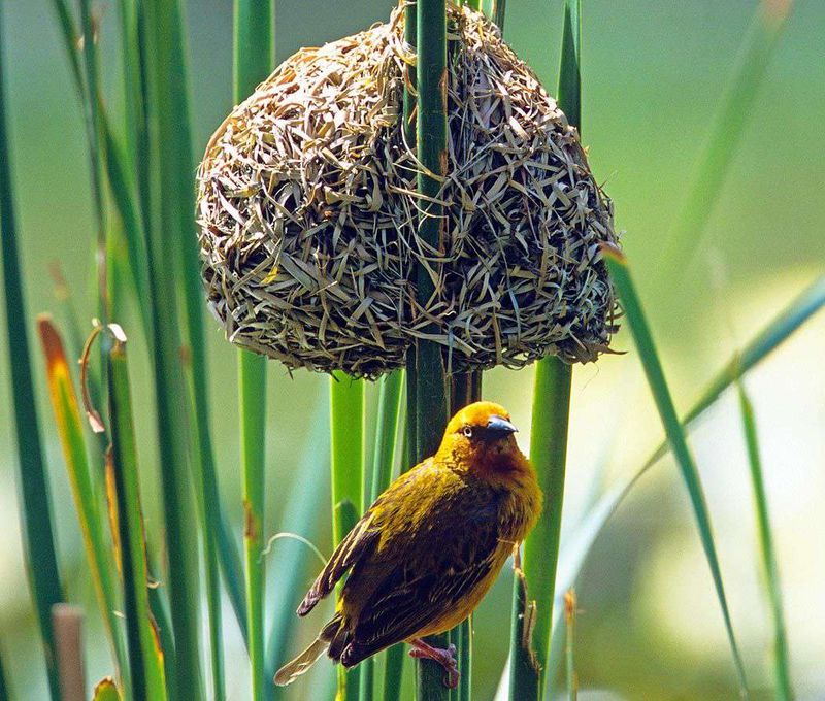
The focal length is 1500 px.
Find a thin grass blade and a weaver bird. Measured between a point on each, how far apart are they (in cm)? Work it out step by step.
Thin grass blade: at (674, 438), depth ≈ 51.4 cm
Weaver bird: at (428, 546), depth ≈ 60.2 cm
Difference across the image ≈ 9.7 cm
Depth difference = 60.2 - 51.4 = 8.8 cm
Distance = √(difference across the image² + depth difference²) = √(9.7² + 8.8²) = 13.1 cm
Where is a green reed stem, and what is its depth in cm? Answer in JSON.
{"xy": [80, 482], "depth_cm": 58.9}
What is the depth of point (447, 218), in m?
0.62
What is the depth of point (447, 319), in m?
0.62
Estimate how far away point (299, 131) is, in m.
0.65
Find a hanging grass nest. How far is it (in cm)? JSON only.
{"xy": [362, 213], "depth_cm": 63.2}
